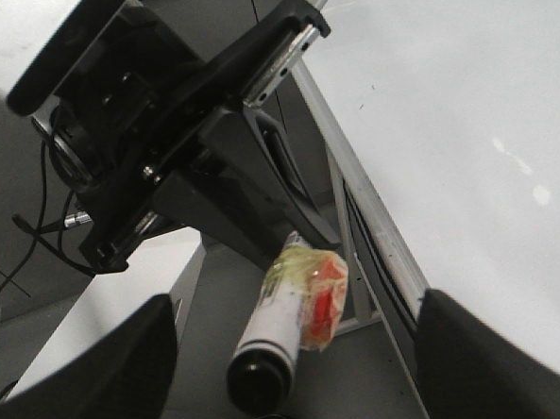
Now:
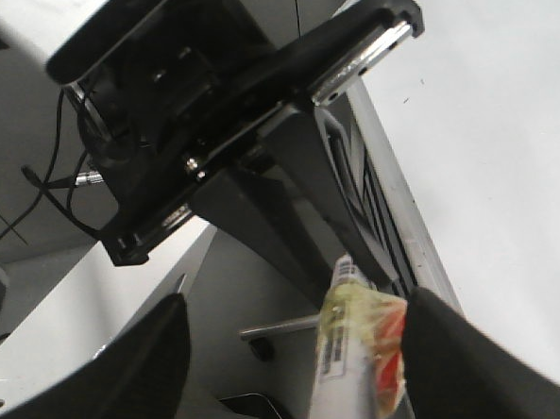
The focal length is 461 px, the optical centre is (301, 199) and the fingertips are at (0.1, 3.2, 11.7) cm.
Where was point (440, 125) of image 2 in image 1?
[392, 124]
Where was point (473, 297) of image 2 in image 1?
[440, 276]
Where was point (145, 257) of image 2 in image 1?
[125, 263]
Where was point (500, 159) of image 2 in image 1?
[445, 147]
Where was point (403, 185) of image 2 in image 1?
[368, 183]
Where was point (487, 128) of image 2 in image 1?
[432, 121]
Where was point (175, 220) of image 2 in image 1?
[144, 225]
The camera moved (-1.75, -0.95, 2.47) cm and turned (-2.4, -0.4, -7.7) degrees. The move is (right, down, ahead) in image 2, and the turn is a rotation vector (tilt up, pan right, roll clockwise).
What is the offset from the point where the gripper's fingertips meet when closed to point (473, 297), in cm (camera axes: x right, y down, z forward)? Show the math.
In image 1: (440, 276)
Lens distortion: small
Corrected for the turn = (440, 276) rotated by (2.4, 0.4, 7.7) degrees = (432, 274)
Parallax in x = 432 − 473 = -41 px
Pixels from centre = 432 − 301 = 131 px
Depth = (focal length × move right − pixels from centre × move ahead) / parallax = (461 × (-1.75) − 131 × 2.47) / (-41) = (-806.75 − 323.57) / (-41) = -1130.32 / (-41) = 27.6 cm
Right of the camera = (x − centre x) × depth / focal length = (473 − 301) × 27.6 / 461 = 10.3 cm
Down from the camera = (y − centre y) × depth / focal length = (297 − 199) × 27.6 / 461 = 5.9 cm
Offset = (right, down, depth) − fingertips = (10.3, 5.9, 27.6) − (0.1, 3.2, 11.7) = (10.2, 2.7, 15.9) cm
Between the fingers? no
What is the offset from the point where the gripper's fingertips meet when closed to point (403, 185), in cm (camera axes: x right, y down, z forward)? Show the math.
In image 1: (368, 183)
Lens distortion: small
Corrected for the turn = (368, 183) rotated by (2.4, 0.4, 7.7) degrees = (374, 173)
Parallax in x = 374 − 403 = -29 px
Pixels from centre = 374 − 301 = 73 px
Depth = (focal length × move right − pixels from centre × move ahead) / parallax = (461 × (-1.75) − 73 × 2.47) / (-29) = (-806.75 − 180.31) / (-29) = -987.06 / (-29) = 34.0 cm
Right of the camera = (x − centre x) × depth / focal length = (403 − 301) × 34.0 / 461 = 7.5 cm
Down from the camera = (y − centre y) × depth / focal length = (185 − 199) × 34.0 / 461 = -1.0 cm
Offset = (right, down, depth) − fingertips = (7.5, -1.0, 34.0) − (0.1, 3.2, 11.7) = (7.4, -4.2, 22.3) cm
Between the fingers? no
